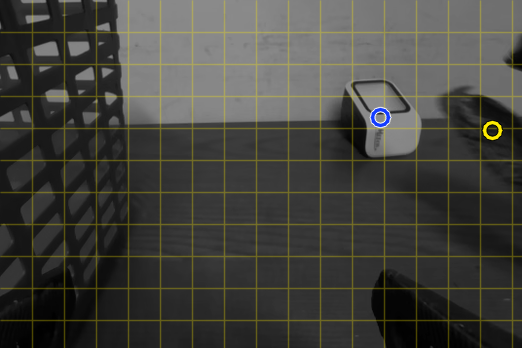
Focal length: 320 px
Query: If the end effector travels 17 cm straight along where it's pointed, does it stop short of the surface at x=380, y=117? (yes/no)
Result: yes
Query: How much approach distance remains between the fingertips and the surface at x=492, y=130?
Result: about 17.7 cm
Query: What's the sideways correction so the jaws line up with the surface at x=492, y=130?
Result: 22.3 cm to the right
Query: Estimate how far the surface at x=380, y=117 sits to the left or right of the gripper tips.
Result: 23.2 cm to the right
